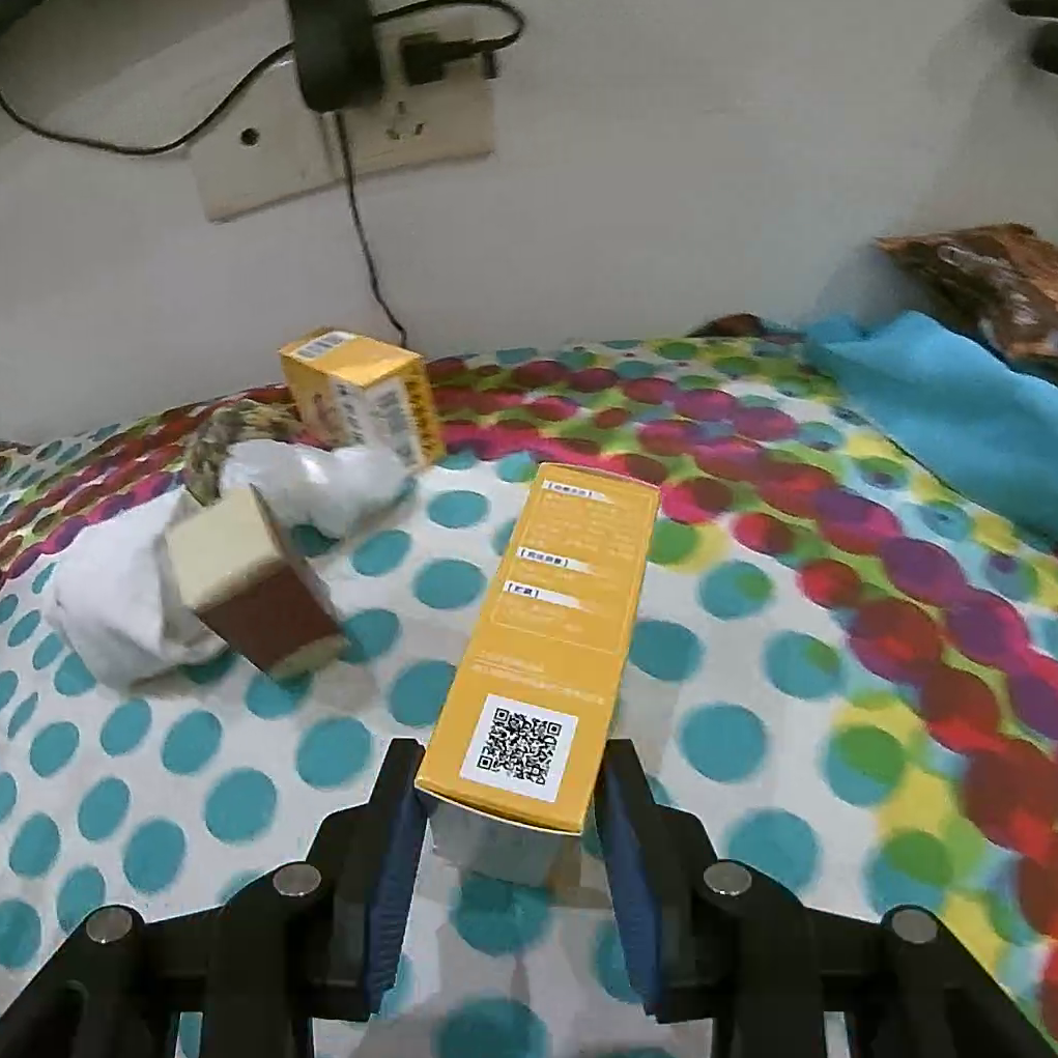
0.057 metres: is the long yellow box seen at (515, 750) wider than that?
No
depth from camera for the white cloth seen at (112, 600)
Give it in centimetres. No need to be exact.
18 centimetres
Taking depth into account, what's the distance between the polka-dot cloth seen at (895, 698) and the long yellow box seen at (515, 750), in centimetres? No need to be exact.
12 centimetres
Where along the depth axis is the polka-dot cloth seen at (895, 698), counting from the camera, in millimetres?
157 millimetres
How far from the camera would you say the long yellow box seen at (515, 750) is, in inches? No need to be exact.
4 inches
